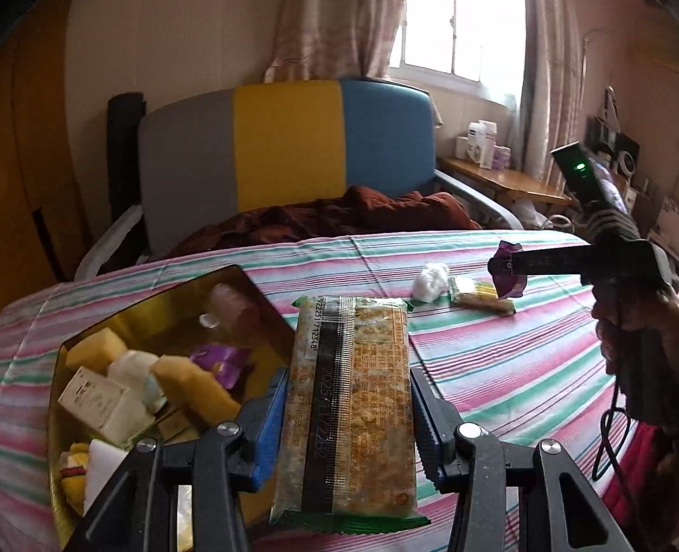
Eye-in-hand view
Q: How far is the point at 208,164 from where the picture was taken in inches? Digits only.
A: 33.1
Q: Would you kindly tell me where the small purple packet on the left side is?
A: It is in the gold-coloured box, among other items.
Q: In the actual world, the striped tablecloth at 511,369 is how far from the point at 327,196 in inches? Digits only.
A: 33.0
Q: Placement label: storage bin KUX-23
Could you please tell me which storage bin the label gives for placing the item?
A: The item should go in storage bin KUX-23.
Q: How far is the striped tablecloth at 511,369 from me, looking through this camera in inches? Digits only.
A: 10.6
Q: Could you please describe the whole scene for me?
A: A black gripper holds a clear-wrapped, biscuit-like packet above a table covered with a striped cloth, beside a gold-coloured box of assorted items. On the right, a hand holds another dark gripping device with a small purple item at its end. Behind the table are a seat with a grey, yellow and blue backrest, a curtained window and a wooden side table.
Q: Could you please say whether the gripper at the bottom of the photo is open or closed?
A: Closed around a packet
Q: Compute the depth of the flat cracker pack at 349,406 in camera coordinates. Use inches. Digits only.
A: 3.7
